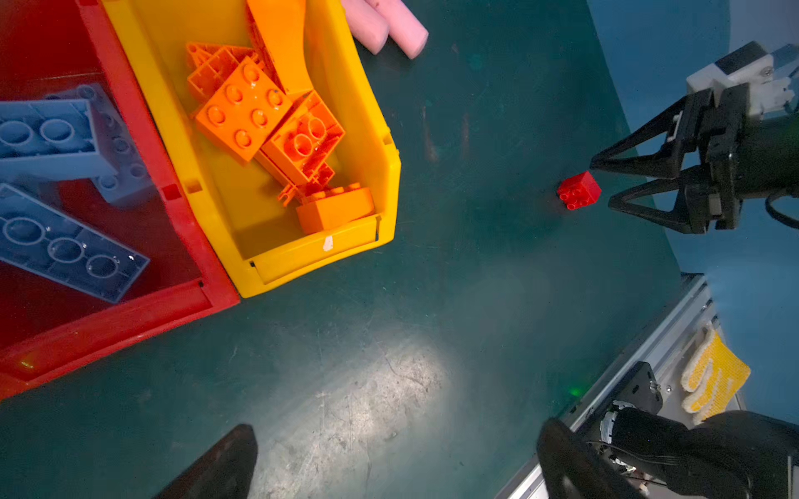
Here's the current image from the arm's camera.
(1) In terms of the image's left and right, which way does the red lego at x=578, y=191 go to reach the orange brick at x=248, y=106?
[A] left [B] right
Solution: [A] left
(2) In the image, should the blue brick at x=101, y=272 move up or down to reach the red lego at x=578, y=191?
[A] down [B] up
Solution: [B] up
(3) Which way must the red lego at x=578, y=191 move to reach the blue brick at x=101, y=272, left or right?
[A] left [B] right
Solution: [A] left
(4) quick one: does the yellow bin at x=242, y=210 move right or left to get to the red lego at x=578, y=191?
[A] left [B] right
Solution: [B] right
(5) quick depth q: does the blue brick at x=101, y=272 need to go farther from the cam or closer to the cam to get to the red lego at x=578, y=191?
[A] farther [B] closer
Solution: [A] farther
